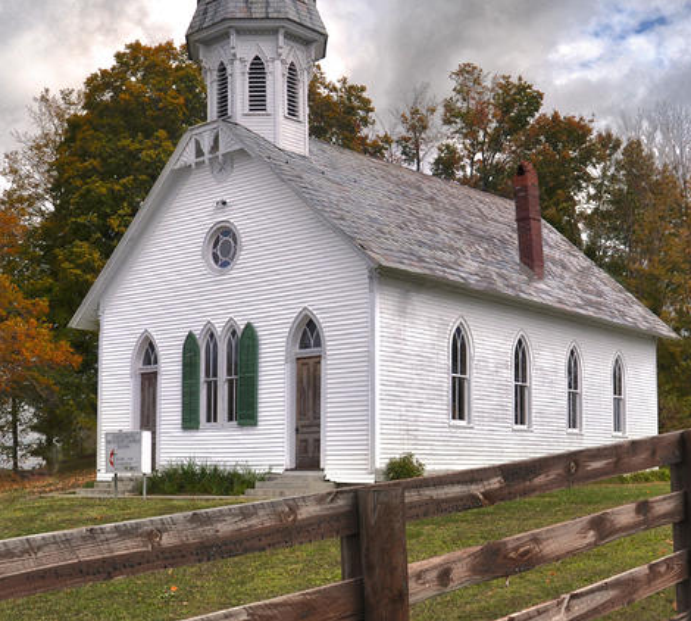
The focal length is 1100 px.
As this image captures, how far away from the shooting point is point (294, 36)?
84.7 ft

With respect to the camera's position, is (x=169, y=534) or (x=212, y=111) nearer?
(x=169, y=534)

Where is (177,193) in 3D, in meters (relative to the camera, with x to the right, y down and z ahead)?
(-3.76, -2.62, 24.63)

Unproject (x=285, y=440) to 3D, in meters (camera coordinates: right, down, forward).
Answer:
(-1.17, 2.54, 21.88)

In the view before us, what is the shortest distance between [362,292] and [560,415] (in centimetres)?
770

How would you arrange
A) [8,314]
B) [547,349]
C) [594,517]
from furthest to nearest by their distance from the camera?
[8,314]
[547,349]
[594,517]

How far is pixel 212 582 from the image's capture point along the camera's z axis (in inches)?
442

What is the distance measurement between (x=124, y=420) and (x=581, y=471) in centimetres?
2121

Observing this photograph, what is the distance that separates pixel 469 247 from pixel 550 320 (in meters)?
2.72

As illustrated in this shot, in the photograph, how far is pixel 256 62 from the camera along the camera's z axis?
2557 cm

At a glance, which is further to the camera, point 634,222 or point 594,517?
point 634,222

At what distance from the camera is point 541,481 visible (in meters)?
5.20

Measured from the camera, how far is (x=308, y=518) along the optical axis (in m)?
4.16

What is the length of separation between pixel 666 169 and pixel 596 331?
1688 cm

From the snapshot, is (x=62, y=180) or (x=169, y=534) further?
(x=62, y=180)

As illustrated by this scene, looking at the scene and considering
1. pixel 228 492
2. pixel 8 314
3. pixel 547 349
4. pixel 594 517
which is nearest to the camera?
pixel 594 517

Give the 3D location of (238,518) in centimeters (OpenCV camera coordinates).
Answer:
(-38, 73, 396)

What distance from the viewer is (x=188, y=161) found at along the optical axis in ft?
78.9

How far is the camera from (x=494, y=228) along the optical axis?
2806cm

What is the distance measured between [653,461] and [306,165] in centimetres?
1794

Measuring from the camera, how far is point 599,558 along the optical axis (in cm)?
1108

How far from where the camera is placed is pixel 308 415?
71.5ft

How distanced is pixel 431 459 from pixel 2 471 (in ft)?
82.1
